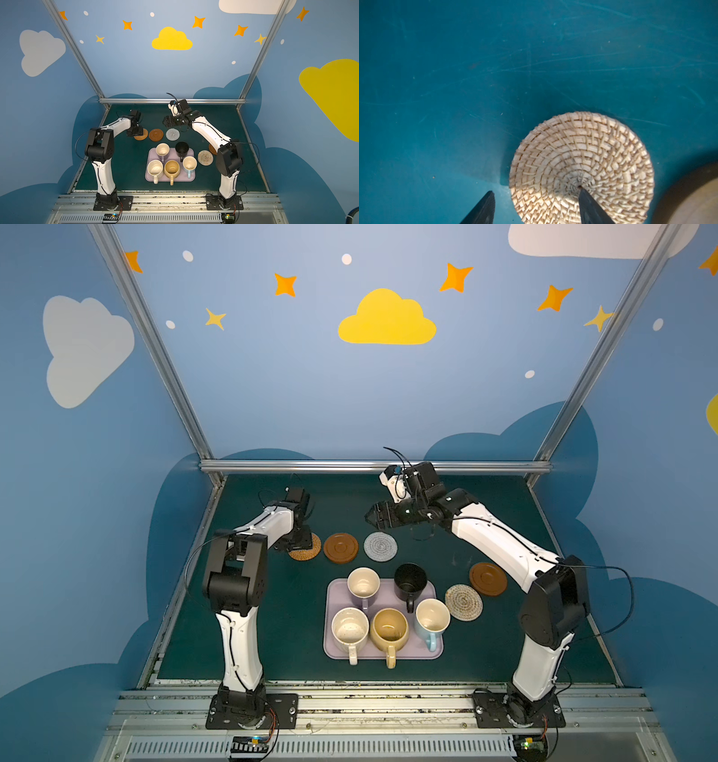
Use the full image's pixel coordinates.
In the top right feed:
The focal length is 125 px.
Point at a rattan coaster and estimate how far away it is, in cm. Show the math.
Position in the image: (581, 159)
Edges: (510, 167), (653, 167)
Size in pixels = 653 - 510 = 143 px
Physical size ≈ 10.1 cm
Distance = focal length × physical size / size in pixels = 125 × 10.1 / 143 = 8.8 cm
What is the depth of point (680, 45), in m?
0.077
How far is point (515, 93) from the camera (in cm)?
9.3
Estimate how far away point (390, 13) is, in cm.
9.3
